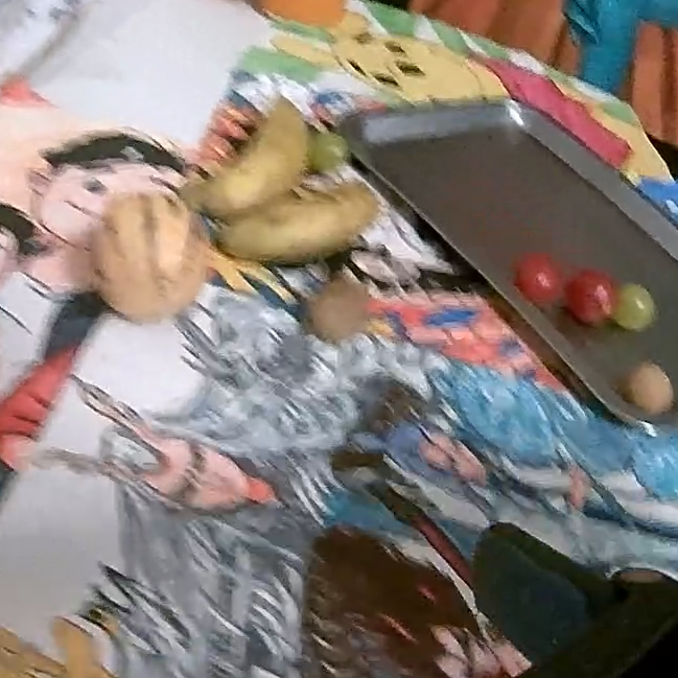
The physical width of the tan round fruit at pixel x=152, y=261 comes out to 0.05 m.
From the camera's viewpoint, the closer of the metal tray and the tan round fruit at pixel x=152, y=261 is the tan round fruit.
